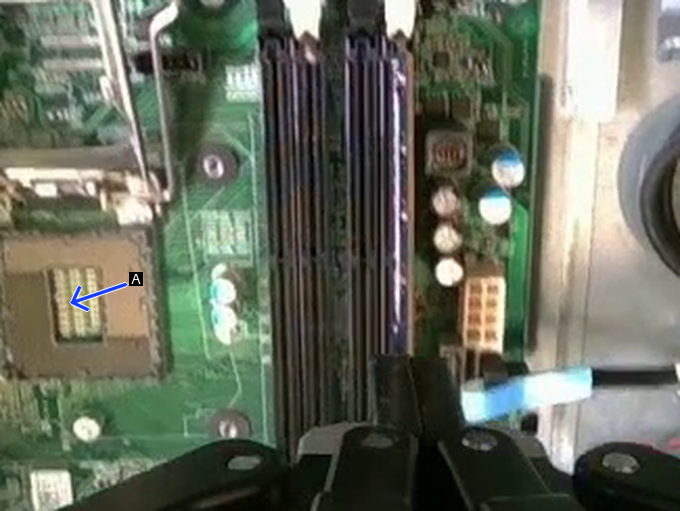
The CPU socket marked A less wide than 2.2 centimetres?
no
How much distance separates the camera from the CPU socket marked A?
approximately 21.6 centimetres
